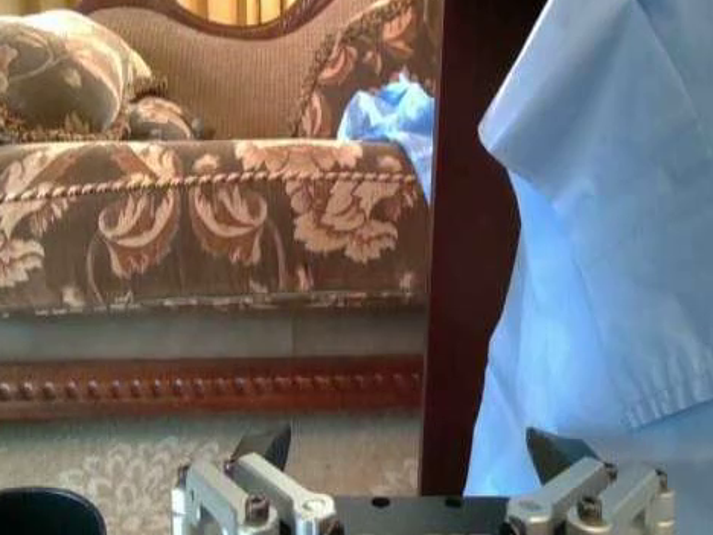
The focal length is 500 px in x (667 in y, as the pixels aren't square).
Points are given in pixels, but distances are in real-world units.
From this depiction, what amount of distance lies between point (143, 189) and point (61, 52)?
39.4 centimetres

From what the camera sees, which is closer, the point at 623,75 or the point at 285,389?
the point at 623,75

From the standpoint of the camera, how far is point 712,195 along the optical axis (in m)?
0.157

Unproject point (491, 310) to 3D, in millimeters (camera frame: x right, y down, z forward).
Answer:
(166, 39, 602)

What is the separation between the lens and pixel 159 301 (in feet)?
2.886

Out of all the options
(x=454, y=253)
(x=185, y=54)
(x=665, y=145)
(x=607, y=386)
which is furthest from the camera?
(x=185, y=54)

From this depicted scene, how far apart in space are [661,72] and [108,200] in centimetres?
87.0

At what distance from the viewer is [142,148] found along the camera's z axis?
35.71 inches

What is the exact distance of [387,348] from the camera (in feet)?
3.346

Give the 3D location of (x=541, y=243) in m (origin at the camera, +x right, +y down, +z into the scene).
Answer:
(0.085, -0.008, 0.222)

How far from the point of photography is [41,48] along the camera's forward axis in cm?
102.9

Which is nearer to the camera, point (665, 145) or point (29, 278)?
point (665, 145)

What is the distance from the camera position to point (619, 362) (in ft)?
0.614

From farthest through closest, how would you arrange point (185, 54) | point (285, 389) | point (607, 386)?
point (185, 54)
point (285, 389)
point (607, 386)

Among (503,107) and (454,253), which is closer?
(503,107)

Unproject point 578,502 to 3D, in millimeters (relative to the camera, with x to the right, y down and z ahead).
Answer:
(60, 47, 129)

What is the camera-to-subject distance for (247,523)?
0.126 meters

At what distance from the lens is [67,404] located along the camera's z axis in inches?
38.33

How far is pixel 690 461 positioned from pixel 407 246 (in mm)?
735

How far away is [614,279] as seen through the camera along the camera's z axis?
0.612 feet

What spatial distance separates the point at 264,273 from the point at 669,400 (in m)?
0.761

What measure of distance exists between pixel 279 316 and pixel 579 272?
818 millimetres

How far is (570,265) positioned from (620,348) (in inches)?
1.35
